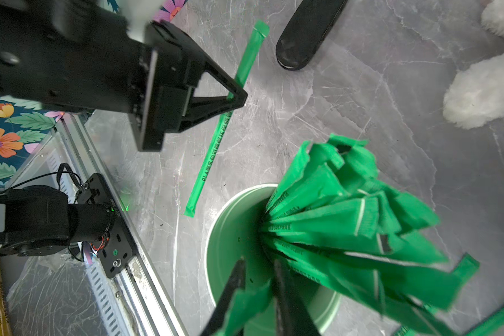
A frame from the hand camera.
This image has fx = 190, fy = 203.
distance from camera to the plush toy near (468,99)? 8.3 inches
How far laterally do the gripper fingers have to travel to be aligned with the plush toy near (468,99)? right 9.3 inches
